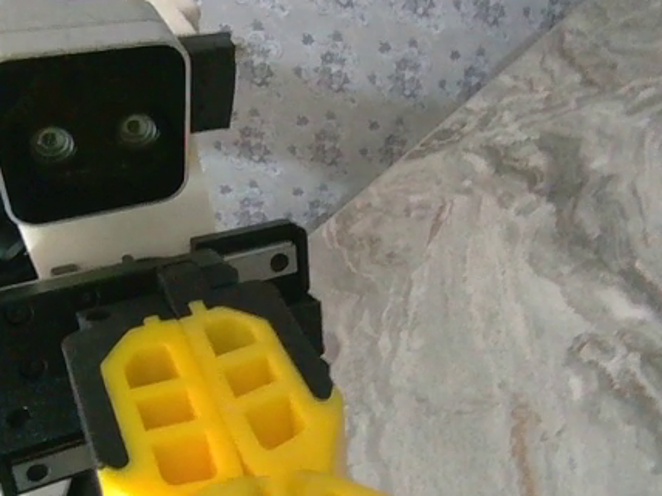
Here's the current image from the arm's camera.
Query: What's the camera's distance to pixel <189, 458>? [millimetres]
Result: 103
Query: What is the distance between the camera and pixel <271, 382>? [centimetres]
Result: 12.0
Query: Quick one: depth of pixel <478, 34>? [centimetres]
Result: 68.8
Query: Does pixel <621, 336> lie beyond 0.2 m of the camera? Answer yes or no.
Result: yes
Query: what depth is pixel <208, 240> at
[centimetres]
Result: 15.6
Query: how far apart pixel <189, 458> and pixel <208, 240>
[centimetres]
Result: 6.6
